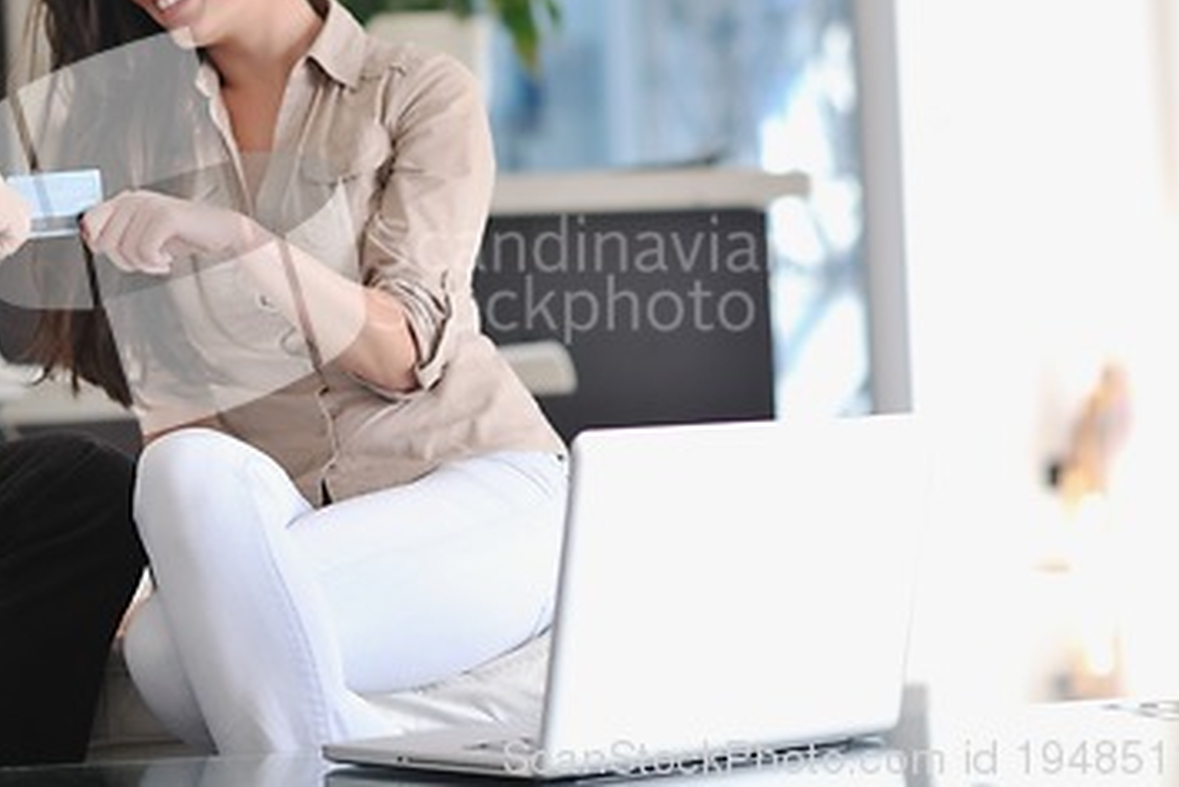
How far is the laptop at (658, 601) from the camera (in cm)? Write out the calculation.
Opposite edges: (324, 748), (899, 718)
Physical size ≈ 33.9 cm
Size in the image = sqrt((899 - 324)^2 + (748 - 718)^2) = 576 px
Focal length ≈ 4080 px
Distance = focal length * physical size / size in the image = 4080 * 33.9 / 576 = 240.1 cm
